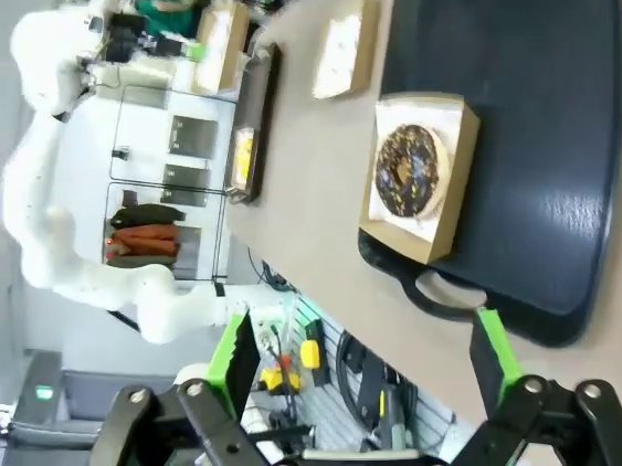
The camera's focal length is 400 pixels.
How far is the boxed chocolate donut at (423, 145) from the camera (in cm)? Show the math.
Real span ≈ 15.4 cm
Edge pixels: (407, 255), (431, 94)
Apparent span = √((431 - 407)² + (255 - 94)²) = 163 px
Depth = focal length · real span / apparent span = 400 · 15.4 / 163 = 37.8 cm
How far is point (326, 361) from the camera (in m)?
0.847
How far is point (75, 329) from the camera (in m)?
3.740
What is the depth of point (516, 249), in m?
0.304
